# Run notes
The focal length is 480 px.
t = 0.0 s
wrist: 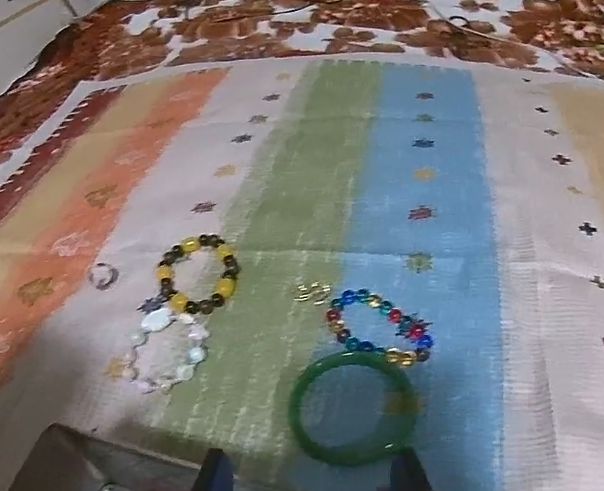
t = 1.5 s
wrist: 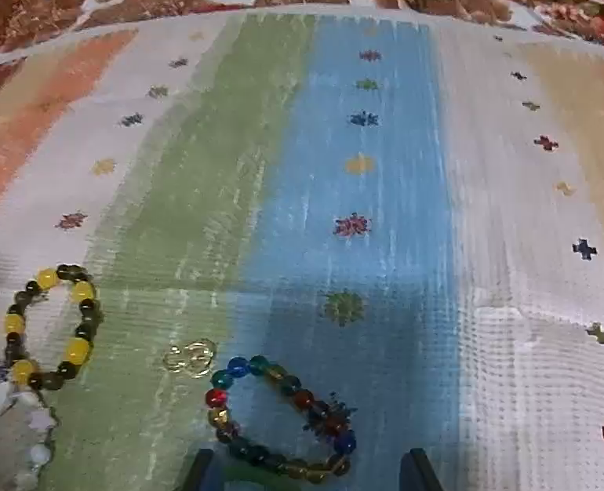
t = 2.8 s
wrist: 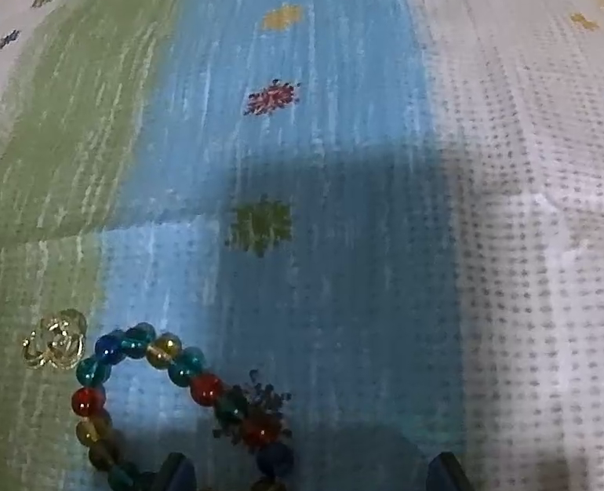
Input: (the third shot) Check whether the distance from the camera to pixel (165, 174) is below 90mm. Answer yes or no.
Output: no
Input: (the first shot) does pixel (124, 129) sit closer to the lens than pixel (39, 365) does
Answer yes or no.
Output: no
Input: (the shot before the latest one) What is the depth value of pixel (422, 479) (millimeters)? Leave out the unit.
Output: 96
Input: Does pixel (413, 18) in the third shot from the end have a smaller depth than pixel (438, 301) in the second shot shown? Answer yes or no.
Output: no
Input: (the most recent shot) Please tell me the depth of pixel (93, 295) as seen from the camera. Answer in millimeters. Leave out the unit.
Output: 154
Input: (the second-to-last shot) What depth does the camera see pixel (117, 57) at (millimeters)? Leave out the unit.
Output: 503
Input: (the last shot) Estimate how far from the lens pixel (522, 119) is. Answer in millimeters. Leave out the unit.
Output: 160
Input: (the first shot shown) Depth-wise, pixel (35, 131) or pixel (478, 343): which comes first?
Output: pixel (478, 343)
